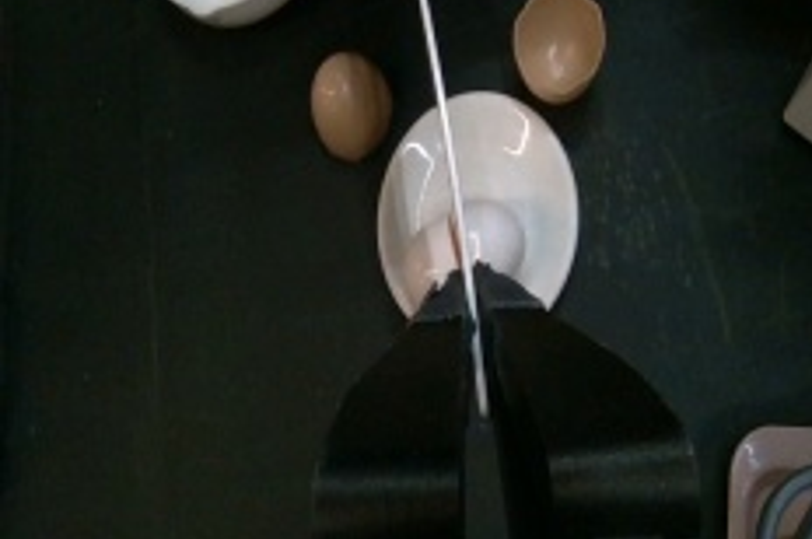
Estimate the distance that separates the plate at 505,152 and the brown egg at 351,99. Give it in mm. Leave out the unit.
82

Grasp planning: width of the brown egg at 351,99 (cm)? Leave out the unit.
4

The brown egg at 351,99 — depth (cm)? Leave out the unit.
29

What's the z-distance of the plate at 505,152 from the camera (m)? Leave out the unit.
0.28

